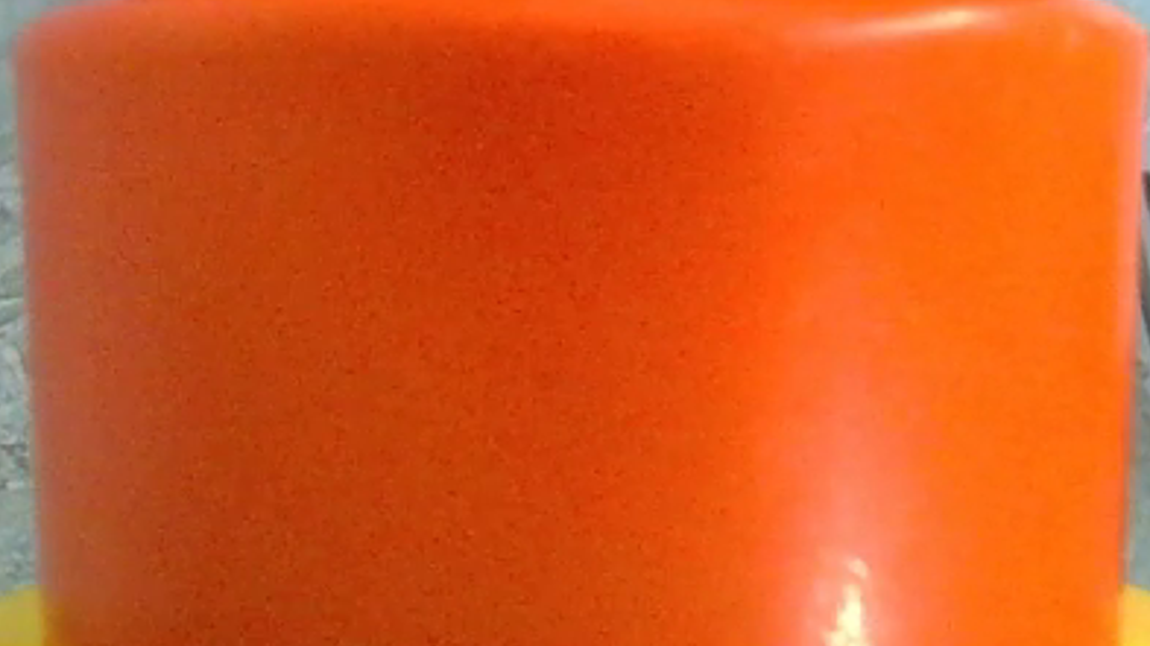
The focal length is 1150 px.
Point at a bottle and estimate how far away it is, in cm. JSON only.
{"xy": [586, 343], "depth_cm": 4.5}
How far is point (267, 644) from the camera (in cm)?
4.9
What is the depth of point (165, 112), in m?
0.05
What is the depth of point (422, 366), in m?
0.05
